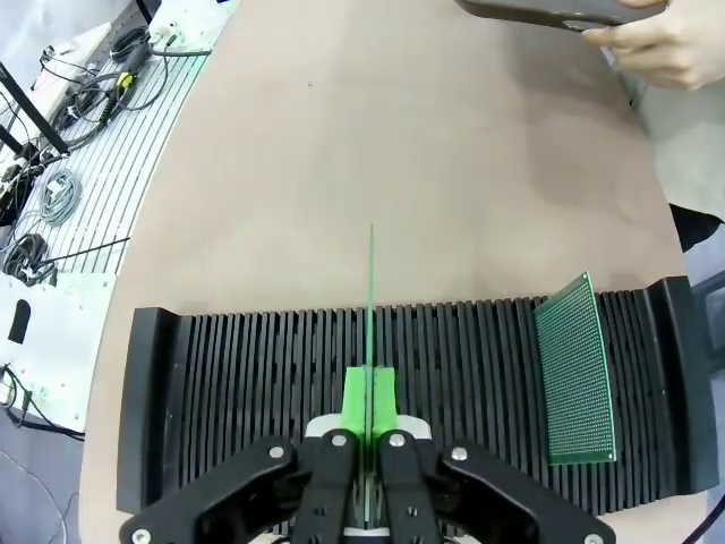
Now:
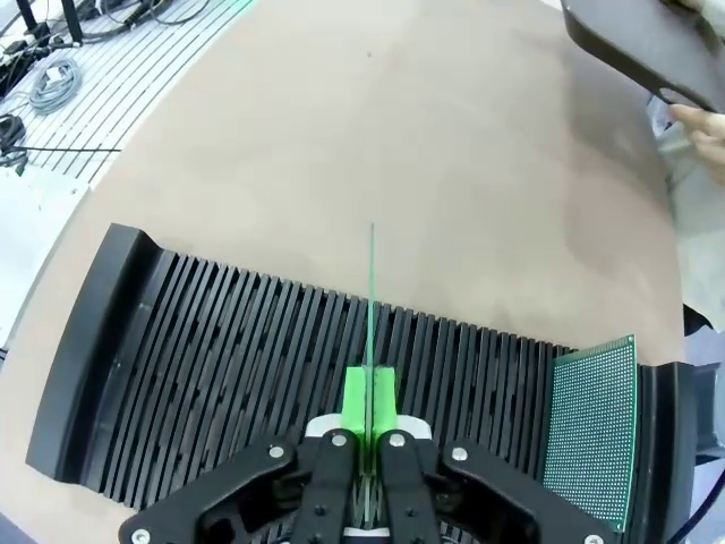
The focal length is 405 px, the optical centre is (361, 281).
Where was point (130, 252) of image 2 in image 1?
[156, 326]
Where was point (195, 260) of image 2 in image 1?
[208, 317]
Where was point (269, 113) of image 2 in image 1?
[237, 172]
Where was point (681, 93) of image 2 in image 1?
[582, 20]
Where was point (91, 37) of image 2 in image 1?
[75, 143]
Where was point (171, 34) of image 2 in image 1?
[144, 117]
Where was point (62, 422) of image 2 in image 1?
[137, 471]
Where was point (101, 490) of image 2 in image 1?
hidden
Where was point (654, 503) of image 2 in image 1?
[677, 424]
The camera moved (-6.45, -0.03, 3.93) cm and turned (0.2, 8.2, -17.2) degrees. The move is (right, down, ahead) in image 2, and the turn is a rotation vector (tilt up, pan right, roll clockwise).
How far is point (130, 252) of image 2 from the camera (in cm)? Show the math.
In image 1: (156, 326)
Lens distortion: too large to triangulate
Depth by eye ≈ 24.5 cm
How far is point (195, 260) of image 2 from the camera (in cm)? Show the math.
In image 1: (208, 317)
Lens distortion: too large to triangulate
Depth by eye ≈ 27.6 cm
